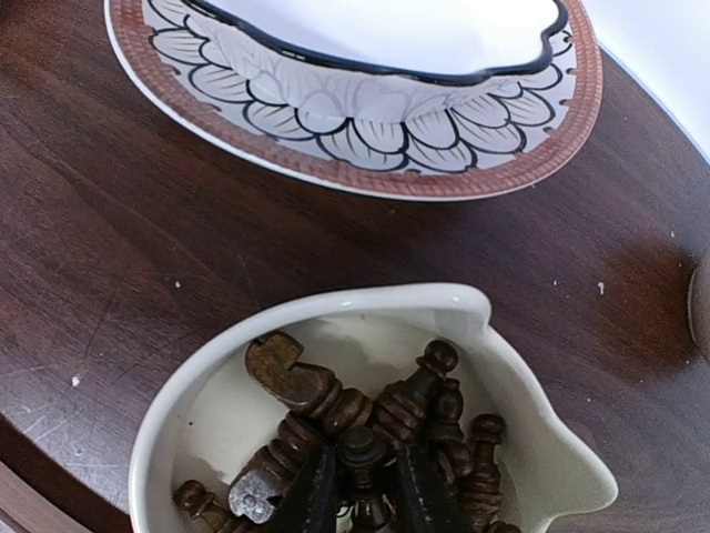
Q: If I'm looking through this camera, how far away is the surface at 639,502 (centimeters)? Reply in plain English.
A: From where the picture was taken, the surface at 639,502 is about 15.2 centimeters away.
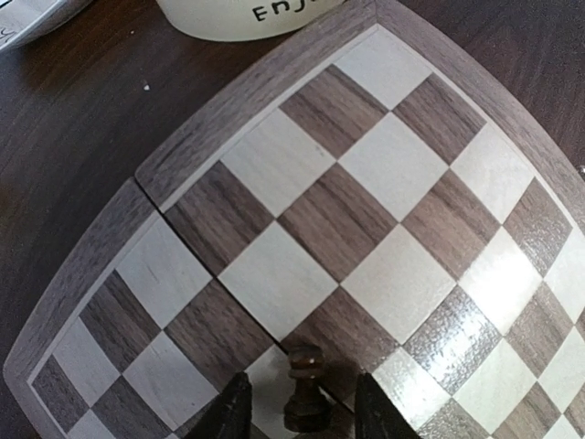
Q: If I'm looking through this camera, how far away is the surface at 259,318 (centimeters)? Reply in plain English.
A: From where the picture was taken, the surface at 259,318 is about 10.0 centimeters away.
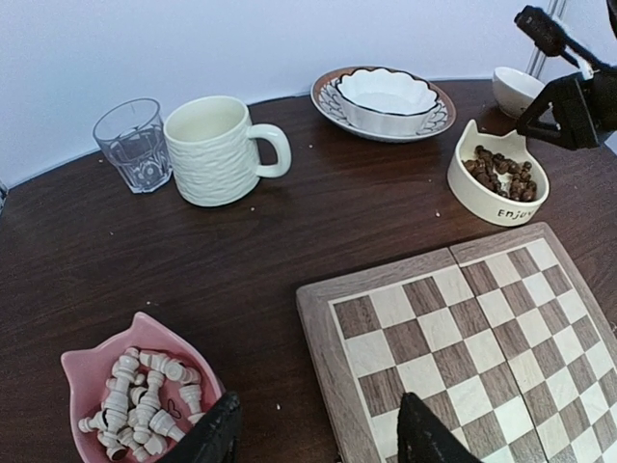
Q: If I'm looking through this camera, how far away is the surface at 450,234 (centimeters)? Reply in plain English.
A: From where the picture was taken, the surface at 450,234 is about 32.3 centimeters away.
